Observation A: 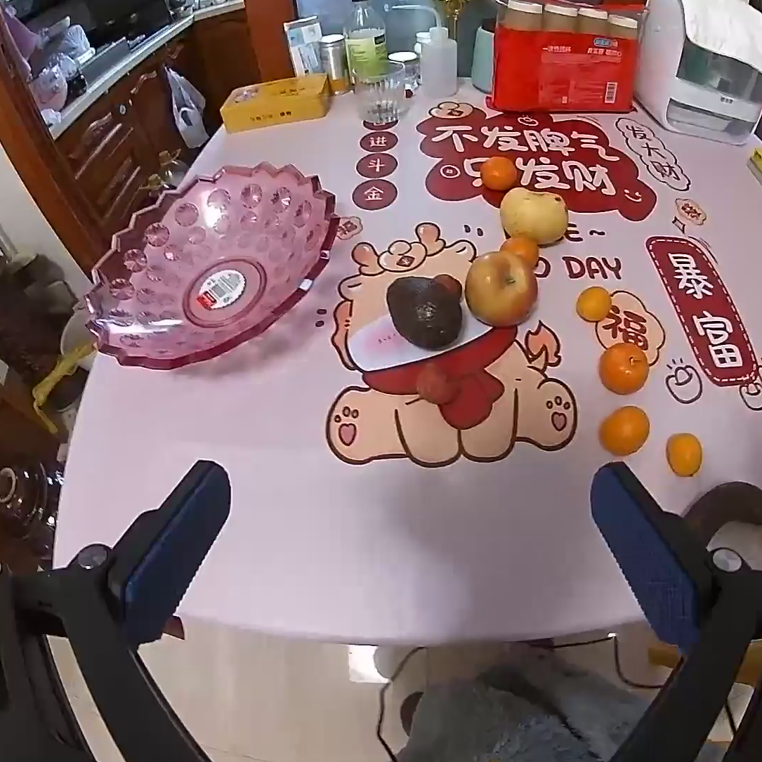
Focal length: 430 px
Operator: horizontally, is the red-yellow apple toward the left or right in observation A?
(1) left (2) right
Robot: 2
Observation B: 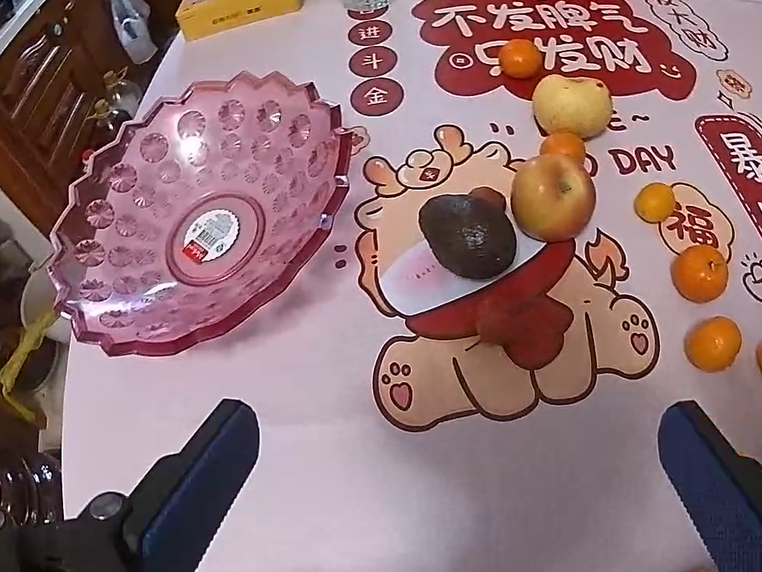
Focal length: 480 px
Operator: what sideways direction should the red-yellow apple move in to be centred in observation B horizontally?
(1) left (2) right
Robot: 1
